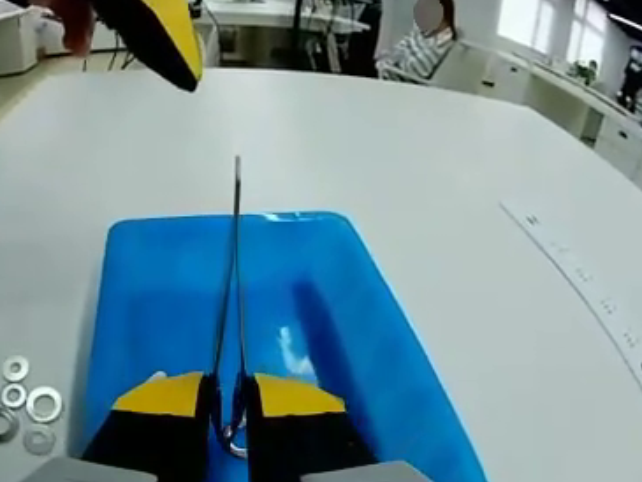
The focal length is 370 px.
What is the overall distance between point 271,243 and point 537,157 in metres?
0.55

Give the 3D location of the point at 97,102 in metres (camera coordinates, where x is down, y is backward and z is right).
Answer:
(-0.185, -0.406, -0.292)

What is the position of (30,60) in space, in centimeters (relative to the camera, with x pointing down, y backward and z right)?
(-194.7, -273.6, -302.8)

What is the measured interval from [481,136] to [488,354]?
444 millimetres

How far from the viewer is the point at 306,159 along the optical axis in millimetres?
364

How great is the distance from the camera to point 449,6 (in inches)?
62.69

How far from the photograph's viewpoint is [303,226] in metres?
0.20

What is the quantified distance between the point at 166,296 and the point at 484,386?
19.0 cm

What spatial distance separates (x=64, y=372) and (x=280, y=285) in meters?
0.13

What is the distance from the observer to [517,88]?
8.262 ft

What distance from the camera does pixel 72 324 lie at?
0.16 meters

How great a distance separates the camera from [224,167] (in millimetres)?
321

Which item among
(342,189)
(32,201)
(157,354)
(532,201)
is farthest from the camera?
(532,201)

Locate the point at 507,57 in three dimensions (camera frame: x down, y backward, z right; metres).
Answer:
(-1.535, -2.741, 1.768)

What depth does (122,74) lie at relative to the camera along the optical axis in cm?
51.7

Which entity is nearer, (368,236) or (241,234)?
(241,234)

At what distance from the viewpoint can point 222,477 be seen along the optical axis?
12.8 centimetres

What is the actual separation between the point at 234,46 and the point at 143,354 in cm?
328.8

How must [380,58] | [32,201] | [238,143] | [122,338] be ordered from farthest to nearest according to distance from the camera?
1. [380,58]
2. [238,143]
3. [32,201]
4. [122,338]

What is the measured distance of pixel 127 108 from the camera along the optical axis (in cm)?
40.4

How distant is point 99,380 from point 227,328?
8.8 cm

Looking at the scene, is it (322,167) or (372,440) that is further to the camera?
(322,167)

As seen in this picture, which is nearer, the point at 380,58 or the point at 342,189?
the point at 342,189
